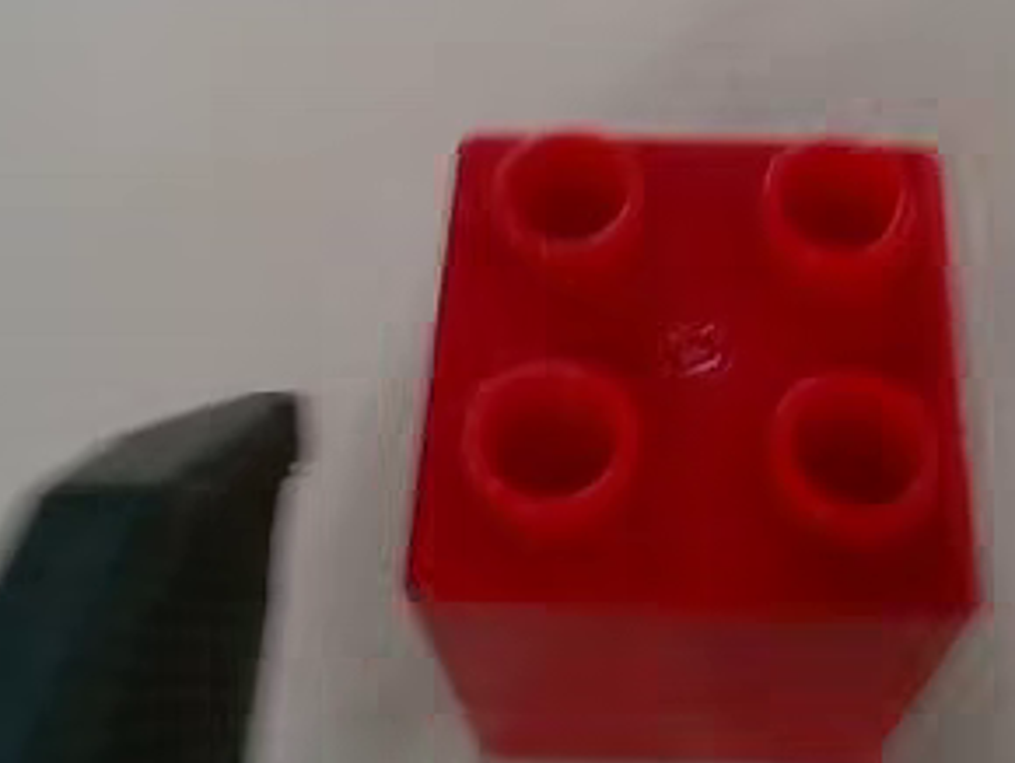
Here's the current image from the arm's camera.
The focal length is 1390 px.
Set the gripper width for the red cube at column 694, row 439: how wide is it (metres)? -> Just about 0.036 m.
